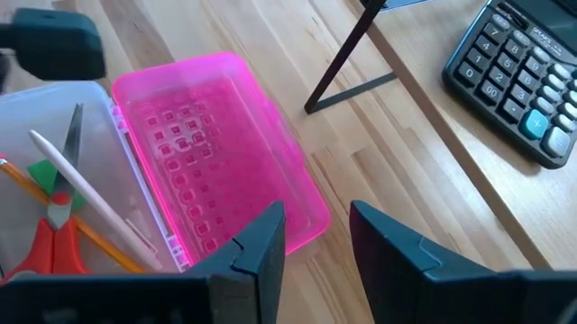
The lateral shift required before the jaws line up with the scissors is 0.192 m to the left.
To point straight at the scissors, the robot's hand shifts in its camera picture down.
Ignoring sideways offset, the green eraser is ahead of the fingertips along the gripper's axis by 0.124 m.
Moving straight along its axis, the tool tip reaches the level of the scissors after 0.084 m.
